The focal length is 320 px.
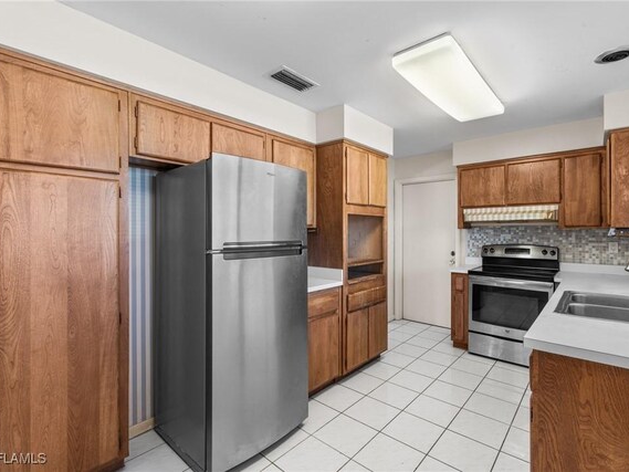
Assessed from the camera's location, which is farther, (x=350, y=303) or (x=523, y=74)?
(x=350, y=303)

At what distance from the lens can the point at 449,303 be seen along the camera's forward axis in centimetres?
428

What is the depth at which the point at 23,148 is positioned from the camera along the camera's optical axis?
1504 millimetres

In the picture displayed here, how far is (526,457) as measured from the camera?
1853 mm

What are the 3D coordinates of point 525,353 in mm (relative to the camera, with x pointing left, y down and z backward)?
(-2091, 1158, -3073)

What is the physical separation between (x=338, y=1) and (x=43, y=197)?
1703 mm

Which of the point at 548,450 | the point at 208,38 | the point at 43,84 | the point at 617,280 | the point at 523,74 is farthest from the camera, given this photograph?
the point at 617,280

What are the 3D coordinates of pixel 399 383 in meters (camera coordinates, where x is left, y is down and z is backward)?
(-0.77, 1.32, -2.83)

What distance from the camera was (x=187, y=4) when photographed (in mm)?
1591

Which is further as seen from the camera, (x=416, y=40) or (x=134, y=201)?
(x=134, y=201)

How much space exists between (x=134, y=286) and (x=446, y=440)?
230 centimetres

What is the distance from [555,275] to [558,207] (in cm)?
70

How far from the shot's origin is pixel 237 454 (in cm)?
180

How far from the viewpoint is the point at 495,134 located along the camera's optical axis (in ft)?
11.5

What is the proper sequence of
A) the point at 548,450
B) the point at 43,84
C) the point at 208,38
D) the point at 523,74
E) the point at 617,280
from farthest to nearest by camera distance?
the point at 617,280 > the point at 523,74 > the point at 208,38 > the point at 43,84 > the point at 548,450

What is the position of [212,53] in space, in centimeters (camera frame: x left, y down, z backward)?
(64, -115, -202)

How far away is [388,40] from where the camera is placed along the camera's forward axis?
182cm

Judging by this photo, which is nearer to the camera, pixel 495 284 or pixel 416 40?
pixel 416 40

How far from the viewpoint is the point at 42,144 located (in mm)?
1553

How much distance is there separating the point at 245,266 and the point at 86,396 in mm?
1035

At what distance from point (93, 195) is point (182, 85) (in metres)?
0.88

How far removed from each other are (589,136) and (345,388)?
332cm

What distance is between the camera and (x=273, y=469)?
1.82 m
